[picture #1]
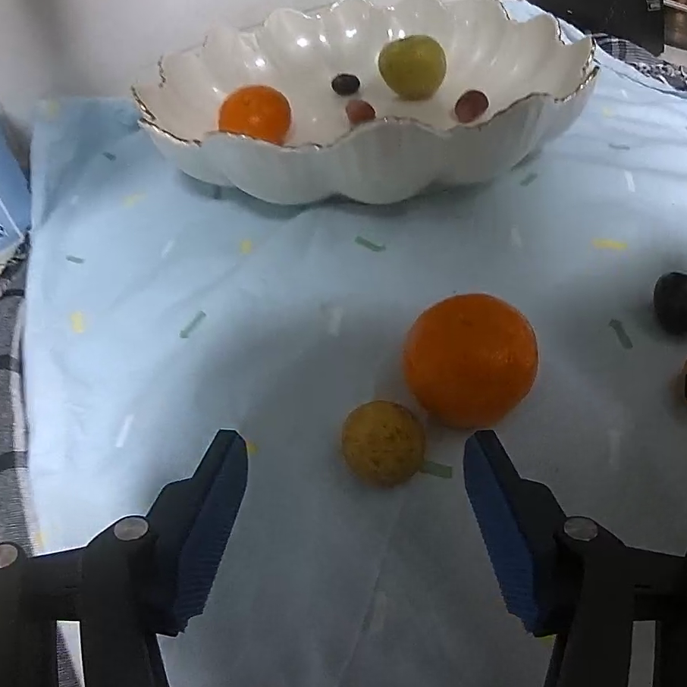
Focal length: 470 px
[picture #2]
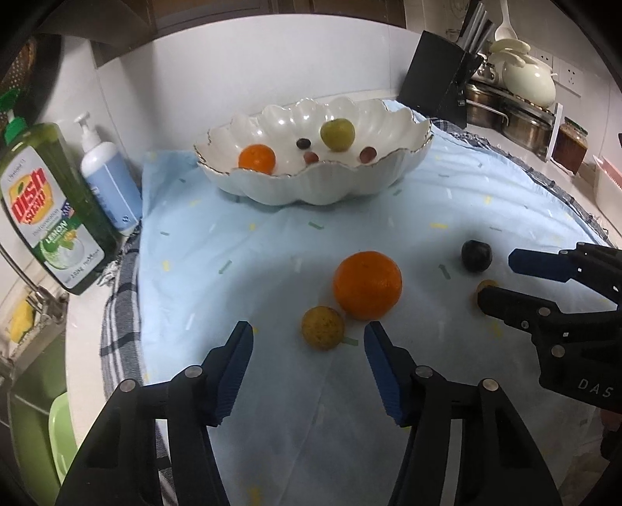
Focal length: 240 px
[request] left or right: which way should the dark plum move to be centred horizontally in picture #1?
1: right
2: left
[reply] 2
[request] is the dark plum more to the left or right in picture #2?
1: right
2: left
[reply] 1
